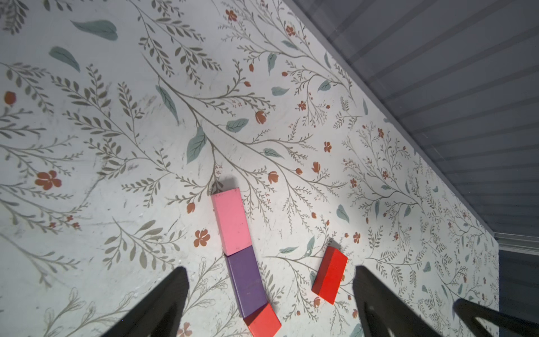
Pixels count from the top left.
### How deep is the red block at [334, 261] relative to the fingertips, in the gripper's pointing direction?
4.3 inches.

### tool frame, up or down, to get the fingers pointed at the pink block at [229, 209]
Down.

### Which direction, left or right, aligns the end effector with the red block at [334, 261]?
Right.

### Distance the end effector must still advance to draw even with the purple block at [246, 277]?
2.5 inches.

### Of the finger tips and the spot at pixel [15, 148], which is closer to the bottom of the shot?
The finger tips.

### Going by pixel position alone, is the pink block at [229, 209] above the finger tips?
Yes.

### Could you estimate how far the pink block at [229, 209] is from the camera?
7.7 inches.

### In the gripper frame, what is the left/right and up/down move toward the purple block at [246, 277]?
Left: 0.9 inches; down: 3.7 inches.

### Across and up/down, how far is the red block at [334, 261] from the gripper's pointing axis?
Right: 3.4 inches; down: 5.1 inches.

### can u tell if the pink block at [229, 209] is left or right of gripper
Left.

